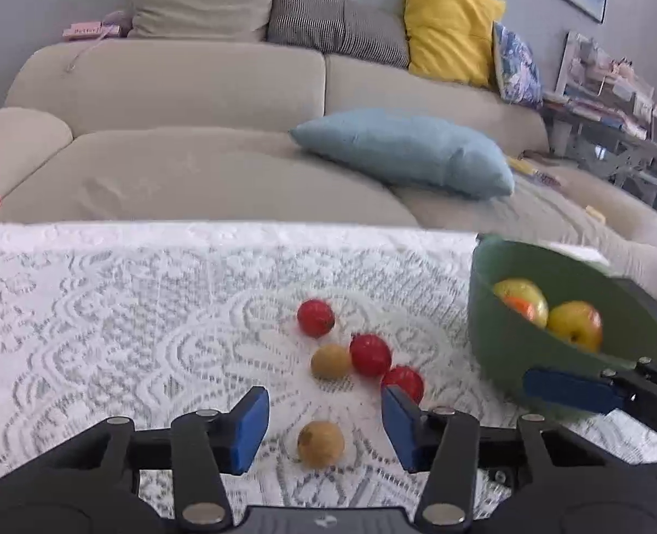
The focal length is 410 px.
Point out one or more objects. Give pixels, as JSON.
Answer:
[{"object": "lace tablecloth", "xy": [50, 327]}]

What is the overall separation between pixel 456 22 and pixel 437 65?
207 mm

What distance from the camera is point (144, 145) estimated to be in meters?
0.752

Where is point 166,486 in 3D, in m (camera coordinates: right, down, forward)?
(-0.087, 0.115, 0.183)

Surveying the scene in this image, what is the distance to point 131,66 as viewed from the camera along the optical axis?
97.6cm

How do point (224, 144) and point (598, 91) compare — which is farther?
point (598, 91)

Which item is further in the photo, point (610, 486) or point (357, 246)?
point (357, 246)

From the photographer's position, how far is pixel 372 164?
776mm

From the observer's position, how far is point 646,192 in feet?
5.663

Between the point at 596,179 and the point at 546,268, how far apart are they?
1.152 meters

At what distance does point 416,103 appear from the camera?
50.10 inches

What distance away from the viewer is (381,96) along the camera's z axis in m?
1.236

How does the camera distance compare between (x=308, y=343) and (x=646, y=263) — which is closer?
(x=308, y=343)

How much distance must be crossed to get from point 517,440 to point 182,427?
8.6 cm

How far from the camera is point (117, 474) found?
0.064 metres

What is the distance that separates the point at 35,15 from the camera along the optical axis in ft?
2.980

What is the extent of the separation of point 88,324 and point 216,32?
43.59 inches

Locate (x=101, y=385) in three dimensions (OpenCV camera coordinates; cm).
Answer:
(-15.1, 7.6, 23.3)
